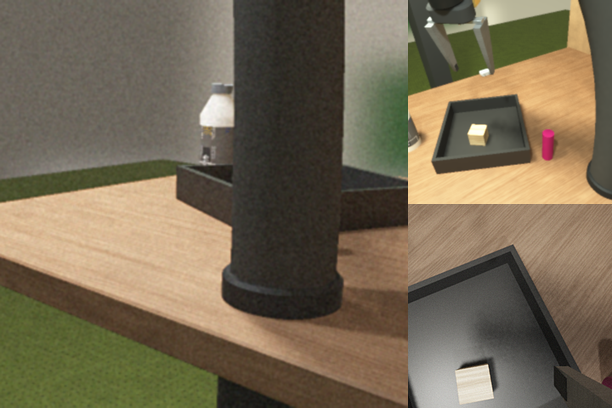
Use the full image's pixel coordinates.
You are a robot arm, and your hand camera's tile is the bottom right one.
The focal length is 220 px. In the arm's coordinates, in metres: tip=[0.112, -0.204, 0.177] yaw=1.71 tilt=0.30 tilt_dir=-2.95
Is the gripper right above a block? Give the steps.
Block: pixel (474, 383)
Where the gripper would land: (482, 363)
Offset right in the image ~ -0.010 m
Offset up in the image ~ -0.020 m
Image right, in the arm's axes = (cos(yaw), sin(yaw)) = (cos(1.71), sin(1.71)) = (-0.139, 0.990)
Image up, in the arm's axes = (-sin(yaw), cos(yaw)) = (-0.990, -0.139)
Move = offset right * image right + offset up * image up = -0.010 * (-0.139, 0.990) + (-0.020) * (-0.990, -0.139) = (0.021, -0.007) m
New position = tip + move = (0.112, -0.204) + (0.021, -0.007) = (0.133, -0.211) m
Distance to move = sqrt(0.021**2 + (-0.007)**2) = 0.022 m
Lined up (within 0.02 m)? 0.022 >= 0.02, so no
